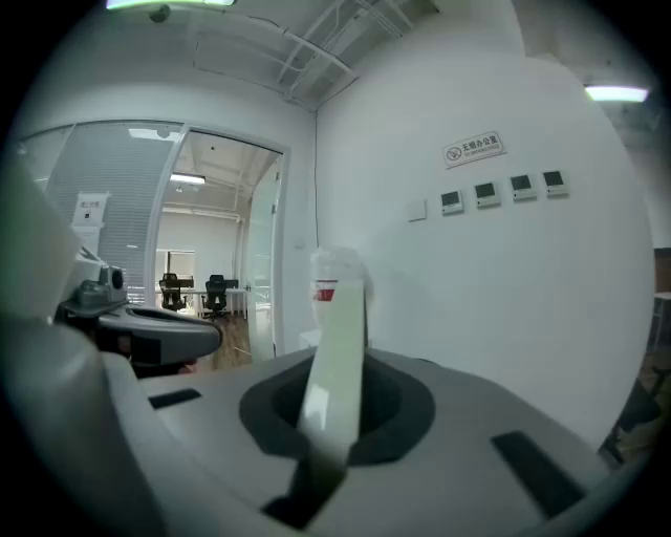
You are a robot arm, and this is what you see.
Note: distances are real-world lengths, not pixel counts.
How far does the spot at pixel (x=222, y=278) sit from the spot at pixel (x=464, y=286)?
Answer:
Close to 4.04 meters.
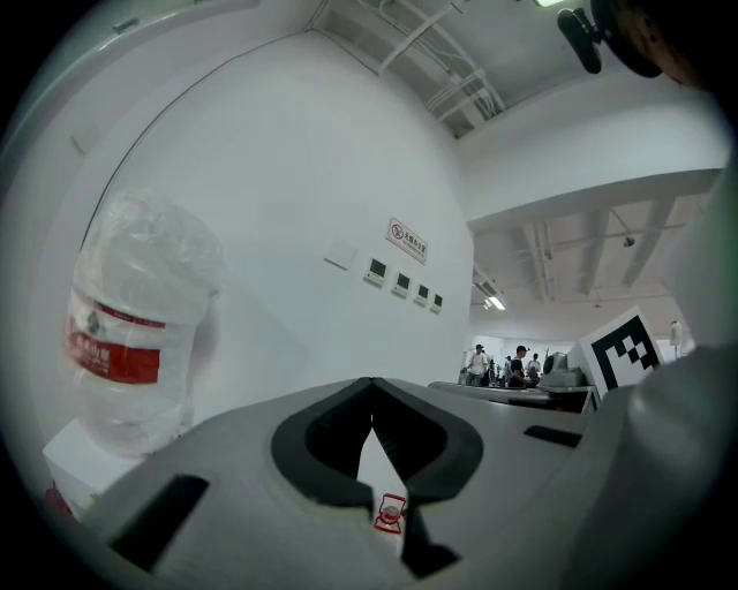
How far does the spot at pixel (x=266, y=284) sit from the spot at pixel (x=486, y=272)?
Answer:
Close to 4.74 meters.
